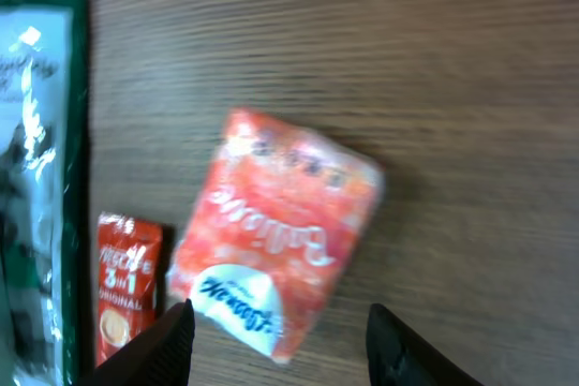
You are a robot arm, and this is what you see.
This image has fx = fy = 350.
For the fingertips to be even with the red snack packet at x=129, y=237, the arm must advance 0.060 m.
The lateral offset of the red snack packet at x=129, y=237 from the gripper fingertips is 0.068 m to the left.
